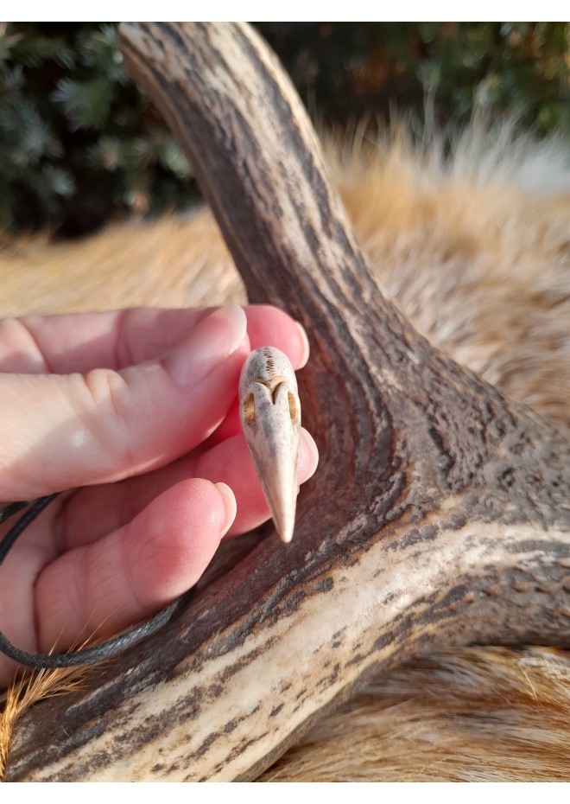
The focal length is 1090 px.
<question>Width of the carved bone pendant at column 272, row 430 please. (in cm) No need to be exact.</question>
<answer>My estimate is 1 cm.</answer>
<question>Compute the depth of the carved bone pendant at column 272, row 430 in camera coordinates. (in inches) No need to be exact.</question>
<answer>7 in from the camera.</answer>
